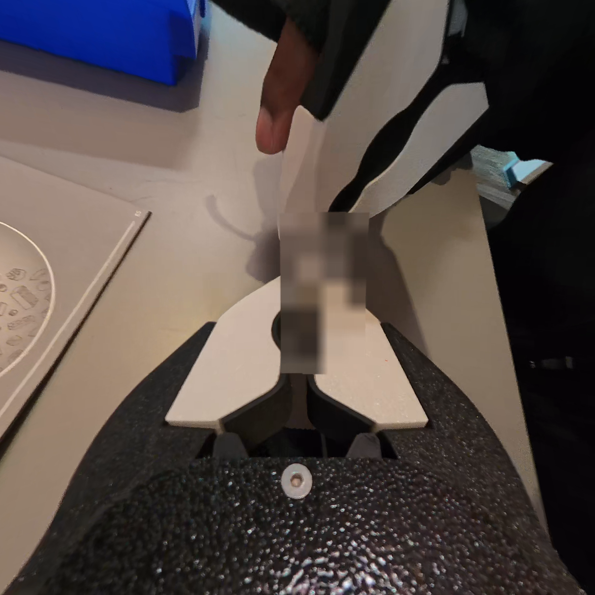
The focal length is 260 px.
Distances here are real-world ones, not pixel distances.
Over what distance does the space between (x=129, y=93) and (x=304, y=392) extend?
25.6 cm

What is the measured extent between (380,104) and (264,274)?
0.12m

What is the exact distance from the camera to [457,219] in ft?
0.86

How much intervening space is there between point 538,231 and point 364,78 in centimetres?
24.9

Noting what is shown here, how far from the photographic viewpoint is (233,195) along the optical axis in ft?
0.65

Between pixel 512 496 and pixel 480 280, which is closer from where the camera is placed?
pixel 512 496

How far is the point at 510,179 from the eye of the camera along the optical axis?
1.94m

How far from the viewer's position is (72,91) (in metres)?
0.19

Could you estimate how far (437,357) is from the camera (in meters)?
0.19

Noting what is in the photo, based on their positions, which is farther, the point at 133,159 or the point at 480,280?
the point at 480,280

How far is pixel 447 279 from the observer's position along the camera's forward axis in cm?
22.5

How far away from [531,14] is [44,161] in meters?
0.24

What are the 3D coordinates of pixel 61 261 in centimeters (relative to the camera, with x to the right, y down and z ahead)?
(-13.0, -2.0, 14.7)

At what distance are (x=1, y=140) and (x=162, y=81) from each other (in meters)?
0.12

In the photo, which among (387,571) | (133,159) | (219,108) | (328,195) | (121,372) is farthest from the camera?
(219,108)

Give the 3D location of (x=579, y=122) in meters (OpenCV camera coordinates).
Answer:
(0.260, -0.160, 0.241)

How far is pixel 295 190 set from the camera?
100mm

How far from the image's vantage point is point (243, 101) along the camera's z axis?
239mm

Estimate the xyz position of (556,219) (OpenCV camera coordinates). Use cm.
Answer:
(21.8, -6.5, 21.9)

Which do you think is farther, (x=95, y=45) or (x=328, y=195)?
(x=95, y=45)

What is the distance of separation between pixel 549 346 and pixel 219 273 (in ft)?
0.82

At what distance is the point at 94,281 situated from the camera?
0.15 metres

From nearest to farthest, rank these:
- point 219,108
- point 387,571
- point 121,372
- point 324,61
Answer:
point 387,571 < point 324,61 < point 121,372 < point 219,108
